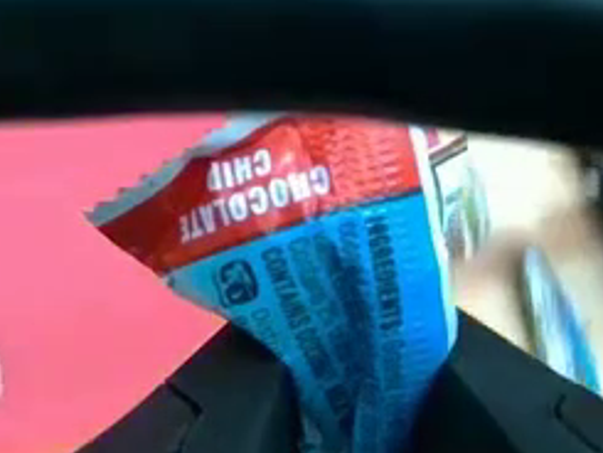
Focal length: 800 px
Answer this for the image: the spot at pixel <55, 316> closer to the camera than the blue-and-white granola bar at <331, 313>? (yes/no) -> no
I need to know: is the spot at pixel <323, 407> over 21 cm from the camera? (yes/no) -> no
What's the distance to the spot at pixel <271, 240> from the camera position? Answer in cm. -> 8.2 cm
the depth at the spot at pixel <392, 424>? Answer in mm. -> 89 mm
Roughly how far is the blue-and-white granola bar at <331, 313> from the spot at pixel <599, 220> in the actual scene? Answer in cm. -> 67.7 cm
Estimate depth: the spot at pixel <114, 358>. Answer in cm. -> 34.9 cm
